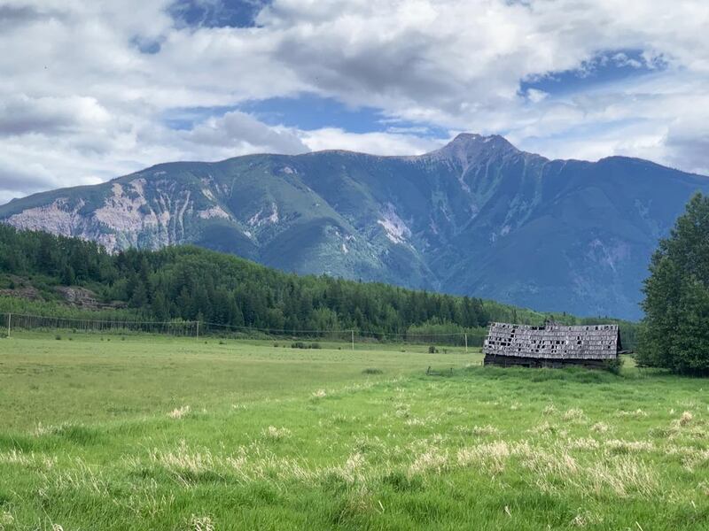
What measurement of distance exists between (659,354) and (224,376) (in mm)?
39943

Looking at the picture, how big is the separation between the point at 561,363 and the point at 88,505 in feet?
215

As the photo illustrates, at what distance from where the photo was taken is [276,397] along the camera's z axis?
3284cm

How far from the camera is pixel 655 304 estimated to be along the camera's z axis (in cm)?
5762

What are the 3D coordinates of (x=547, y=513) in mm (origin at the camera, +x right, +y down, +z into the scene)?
(2788, 3596, 8672)

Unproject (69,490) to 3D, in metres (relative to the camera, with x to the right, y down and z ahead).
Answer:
(-4.35, 3.44, 9.15)

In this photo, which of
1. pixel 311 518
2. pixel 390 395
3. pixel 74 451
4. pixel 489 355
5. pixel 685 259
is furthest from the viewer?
pixel 489 355

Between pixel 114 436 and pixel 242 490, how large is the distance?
32.6 feet

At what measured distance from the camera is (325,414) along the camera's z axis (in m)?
24.4

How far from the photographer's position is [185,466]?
11250 mm

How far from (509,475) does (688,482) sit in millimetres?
3203

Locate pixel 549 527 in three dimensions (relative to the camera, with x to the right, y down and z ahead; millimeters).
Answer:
(2613, 3514, 8016)

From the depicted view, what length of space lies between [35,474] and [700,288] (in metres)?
57.2

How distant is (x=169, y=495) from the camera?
29.1 ft

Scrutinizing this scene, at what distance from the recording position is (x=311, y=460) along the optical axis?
1430 centimetres

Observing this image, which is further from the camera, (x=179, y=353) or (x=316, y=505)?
(x=179, y=353)

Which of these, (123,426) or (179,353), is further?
(179,353)

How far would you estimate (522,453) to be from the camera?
13508 millimetres

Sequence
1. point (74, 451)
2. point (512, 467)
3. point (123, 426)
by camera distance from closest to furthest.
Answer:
point (512, 467)
point (74, 451)
point (123, 426)

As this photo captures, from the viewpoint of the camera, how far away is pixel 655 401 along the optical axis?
31703mm

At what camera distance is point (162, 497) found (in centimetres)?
860

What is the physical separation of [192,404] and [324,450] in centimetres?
1473

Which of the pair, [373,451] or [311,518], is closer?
[311,518]
